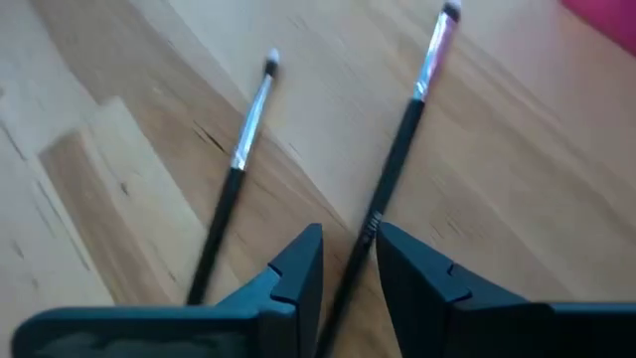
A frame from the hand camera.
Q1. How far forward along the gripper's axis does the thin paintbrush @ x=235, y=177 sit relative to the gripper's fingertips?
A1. 2.2 cm

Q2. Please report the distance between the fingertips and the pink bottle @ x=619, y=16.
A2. 12.5 cm

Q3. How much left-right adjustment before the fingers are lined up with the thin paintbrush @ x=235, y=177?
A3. 4.5 cm left

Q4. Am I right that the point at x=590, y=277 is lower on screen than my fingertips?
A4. yes

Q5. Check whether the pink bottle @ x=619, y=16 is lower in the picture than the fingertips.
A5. no

